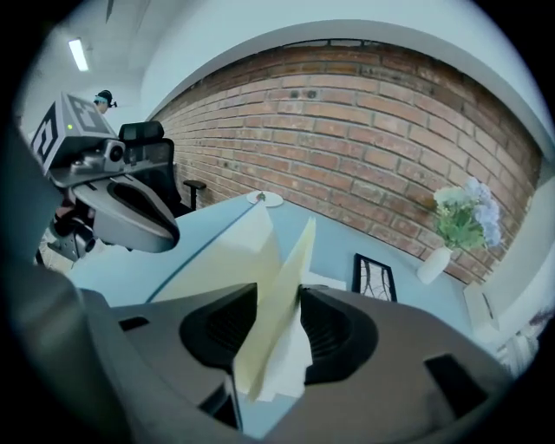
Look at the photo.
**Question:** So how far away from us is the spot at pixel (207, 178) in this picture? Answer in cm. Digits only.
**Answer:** 87.0

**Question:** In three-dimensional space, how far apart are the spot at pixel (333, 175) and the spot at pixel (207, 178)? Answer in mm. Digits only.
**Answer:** 847

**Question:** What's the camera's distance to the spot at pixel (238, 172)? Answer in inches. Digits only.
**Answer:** 26.9

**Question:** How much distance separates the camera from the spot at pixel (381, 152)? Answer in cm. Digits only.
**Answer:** 32.1

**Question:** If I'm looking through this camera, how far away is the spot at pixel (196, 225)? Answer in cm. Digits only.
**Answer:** 34.3

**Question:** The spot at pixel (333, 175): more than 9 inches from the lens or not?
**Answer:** yes

